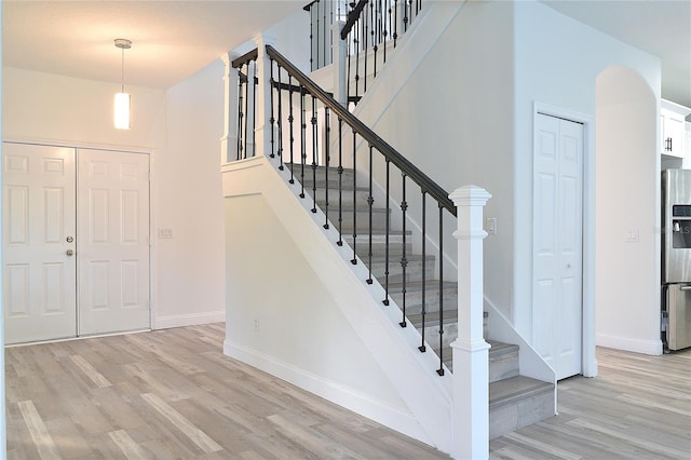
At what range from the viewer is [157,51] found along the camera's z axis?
190 inches

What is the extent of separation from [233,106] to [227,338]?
7.13 feet

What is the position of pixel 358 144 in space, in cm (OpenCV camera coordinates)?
(13, -80, 498)

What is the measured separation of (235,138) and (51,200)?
2181 mm

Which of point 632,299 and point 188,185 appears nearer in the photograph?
point 632,299

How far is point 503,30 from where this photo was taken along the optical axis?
3742 millimetres

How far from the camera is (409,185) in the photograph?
4.46 m

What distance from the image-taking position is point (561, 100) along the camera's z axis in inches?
160

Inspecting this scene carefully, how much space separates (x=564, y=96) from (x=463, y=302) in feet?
7.30

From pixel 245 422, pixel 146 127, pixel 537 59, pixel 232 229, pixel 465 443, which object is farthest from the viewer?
pixel 146 127

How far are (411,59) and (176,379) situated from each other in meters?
3.18

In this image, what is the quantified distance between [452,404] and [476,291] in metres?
0.62

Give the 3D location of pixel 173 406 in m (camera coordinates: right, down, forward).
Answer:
(-1.14, 1.17, 3.54)

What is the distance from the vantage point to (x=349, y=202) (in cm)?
449

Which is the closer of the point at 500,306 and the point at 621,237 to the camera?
the point at 500,306

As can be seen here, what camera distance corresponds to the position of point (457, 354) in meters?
2.76

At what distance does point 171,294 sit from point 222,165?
2.12m

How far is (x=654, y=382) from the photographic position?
4164 mm

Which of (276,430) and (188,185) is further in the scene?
(188,185)

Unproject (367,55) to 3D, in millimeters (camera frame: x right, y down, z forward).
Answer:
(224, -1764, 5410)

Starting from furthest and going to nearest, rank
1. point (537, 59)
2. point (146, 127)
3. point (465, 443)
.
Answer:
point (146, 127) → point (537, 59) → point (465, 443)

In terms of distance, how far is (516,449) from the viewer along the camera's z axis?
2.87 meters

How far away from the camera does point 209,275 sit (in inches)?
262
